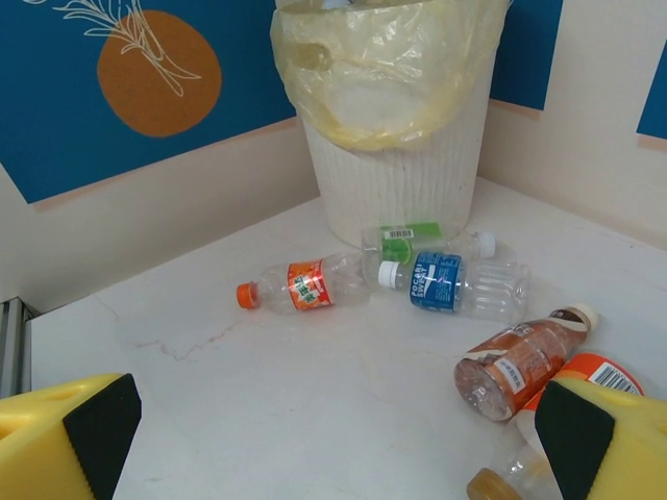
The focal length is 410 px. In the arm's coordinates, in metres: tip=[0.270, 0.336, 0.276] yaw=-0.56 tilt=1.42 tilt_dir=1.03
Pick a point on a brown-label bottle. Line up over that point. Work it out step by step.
Brown-label bottle: at (516, 365)
Going straight down, the gripper lands: below the image
Error right in the image ≈ 0.123 m
Error up in the image ≈ 0.157 m
Image right, in the arm's axes = (cos(yaw), sin(yaw)) = (cos(-0.56), sin(-0.56)) = (0.847, -0.531)
Image up, in the arm's axes = (-sin(yaw), cos(yaw)) = (0.531, 0.847)
Move = error right * image right + error up * image up = 0.123 * (0.847, -0.531) + 0.157 * (0.531, 0.847) = (0.188, 0.068) m
Goal = tip + move = (0.270, 0.336) + (0.188, 0.068) = (0.458, 0.404) m
Length of the move = sqrt(0.188^2 + 0.068^2) = 0.200 m
Lined up to begin with (within 0.02 m)? 0.200 >= 0.02, so no
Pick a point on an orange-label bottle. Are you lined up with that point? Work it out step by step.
Orange-label bottle: at (602, 375)
Going straight down, the gripper lands: below the image
Error right in the image ≈ 0.181 m
Error up in the image ≈ 0.140 m
Image right, in the arm's axes = (cos(yaw), sin(yaw)) = (cos(-0.56), sin(-0.56)) = (0.847, -0.531)
Image up, in the arm's axes = (-sin(yaw), cos(yaw)) = (0.531, 0.847)
Move = error right * image right + error up * image up = 0.181 * (0.847, -0.531) + 0.140 * (0.531, 0.847) = (0.228, 0.022) m
Goal = tip + move = (0.270, 0.336) + (0.228, 0.022) = (0.498, 0.358) m
Length of the move = sqrt(0.228^2 + 0.022^2) = 0.229 m
Lined up (within 0.02 m)? 0.229 >= 0.02, so no
